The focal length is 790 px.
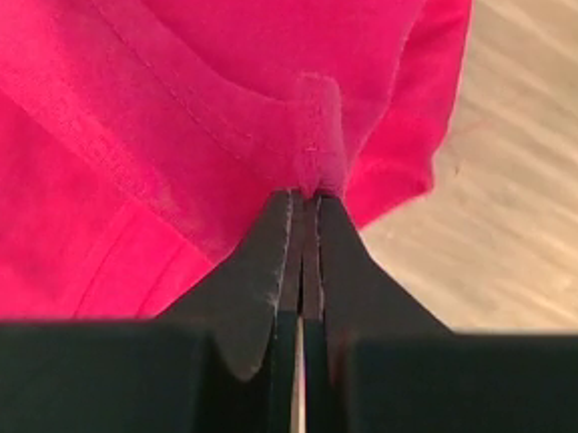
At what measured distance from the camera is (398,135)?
10.91 inches

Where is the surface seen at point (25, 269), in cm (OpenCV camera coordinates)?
(-9.0, 1.7, 27.6)

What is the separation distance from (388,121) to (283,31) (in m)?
0.058

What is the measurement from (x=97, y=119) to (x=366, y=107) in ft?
0.246

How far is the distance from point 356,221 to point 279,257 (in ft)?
0.591

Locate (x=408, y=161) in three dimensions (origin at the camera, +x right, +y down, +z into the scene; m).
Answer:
(0.043, -0.020, 0.281)

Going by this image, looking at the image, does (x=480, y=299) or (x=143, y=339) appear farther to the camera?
(x=480, y=299)

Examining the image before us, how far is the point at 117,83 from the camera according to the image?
7.83 inches

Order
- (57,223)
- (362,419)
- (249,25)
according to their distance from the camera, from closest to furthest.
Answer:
(362,419), (249,25), (57,223)

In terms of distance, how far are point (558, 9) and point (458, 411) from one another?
288mm

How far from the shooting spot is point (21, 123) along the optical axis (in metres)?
0.264

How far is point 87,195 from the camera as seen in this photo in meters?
0.273

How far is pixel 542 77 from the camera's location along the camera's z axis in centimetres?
29.5

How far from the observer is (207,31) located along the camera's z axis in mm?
239

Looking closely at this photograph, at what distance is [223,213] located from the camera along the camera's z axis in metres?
0.189

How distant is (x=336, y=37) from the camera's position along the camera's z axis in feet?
0.758

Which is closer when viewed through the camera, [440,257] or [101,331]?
[101,331]
